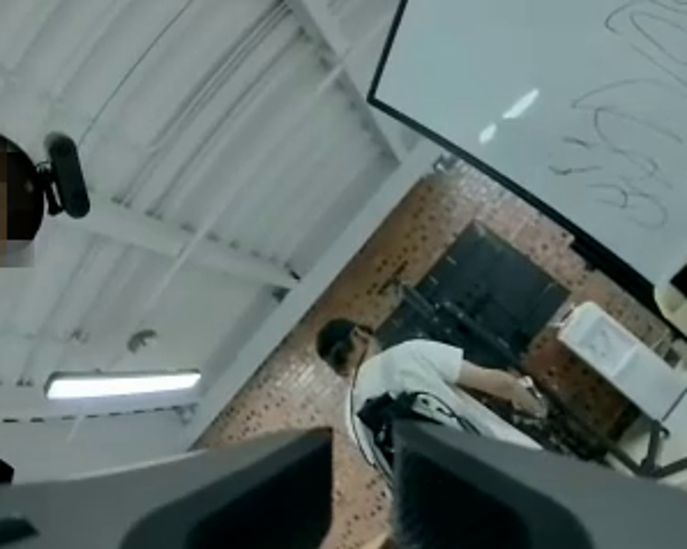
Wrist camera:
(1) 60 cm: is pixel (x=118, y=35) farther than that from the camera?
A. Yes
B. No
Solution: A
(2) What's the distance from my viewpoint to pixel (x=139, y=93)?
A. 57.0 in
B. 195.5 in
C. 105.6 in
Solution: A
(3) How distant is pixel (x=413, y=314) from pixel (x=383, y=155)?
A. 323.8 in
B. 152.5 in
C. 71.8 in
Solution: C
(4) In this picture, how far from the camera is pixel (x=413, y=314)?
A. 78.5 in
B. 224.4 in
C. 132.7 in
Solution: A
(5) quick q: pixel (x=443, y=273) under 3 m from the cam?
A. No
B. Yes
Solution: B
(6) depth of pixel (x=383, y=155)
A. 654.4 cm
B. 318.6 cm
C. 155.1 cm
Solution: B
